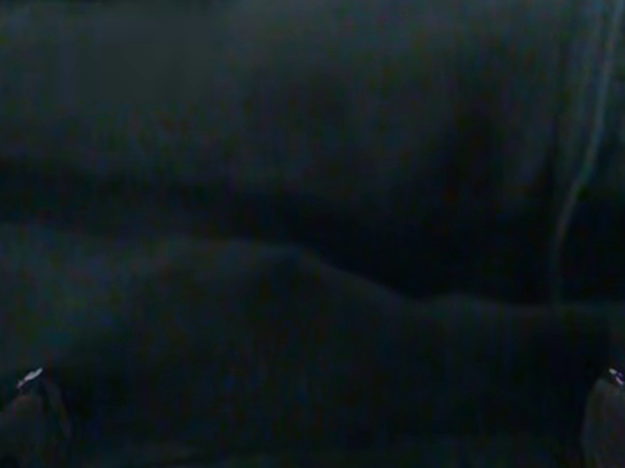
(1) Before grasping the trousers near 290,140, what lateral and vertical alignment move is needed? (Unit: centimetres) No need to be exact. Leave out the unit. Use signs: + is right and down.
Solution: [-1, -3]
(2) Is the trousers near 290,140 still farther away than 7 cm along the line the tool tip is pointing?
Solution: nope
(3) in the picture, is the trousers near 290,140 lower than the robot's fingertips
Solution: nope
